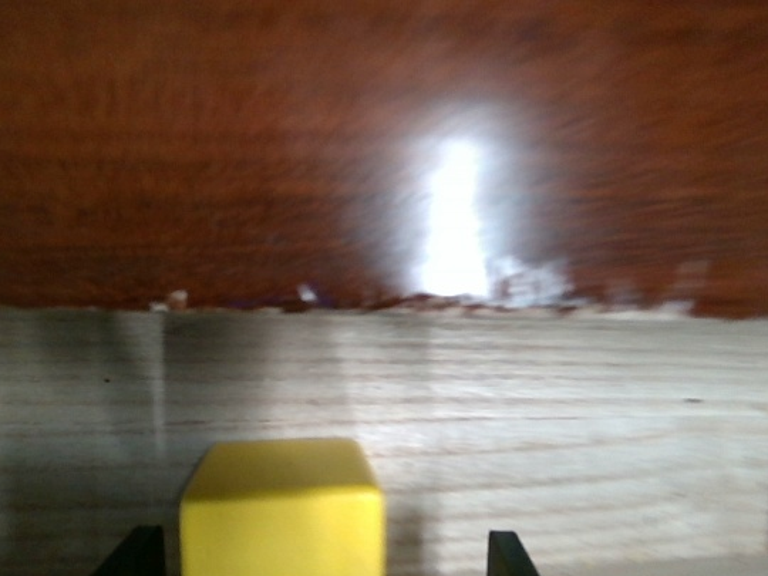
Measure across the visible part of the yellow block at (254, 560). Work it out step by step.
Actual span ≈ 4.7 cm
Edges: (183, 563), (384, 556)
Span in the image = √((384 - 183)² + (563 - 556)²) = 201 px
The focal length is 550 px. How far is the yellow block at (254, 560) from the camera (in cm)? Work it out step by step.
Distance from the camera = focal length · actual span / span in the image = 550 · 4.7 / 201 = 12.9 cm
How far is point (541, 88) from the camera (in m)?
0.094
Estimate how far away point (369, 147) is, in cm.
9.0
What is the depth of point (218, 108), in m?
0.087
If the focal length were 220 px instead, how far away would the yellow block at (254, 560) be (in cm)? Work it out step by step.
Distance from the camera = focal length · actual span / span in the image = 220 · 4.7 / 201 = 5.1 cm
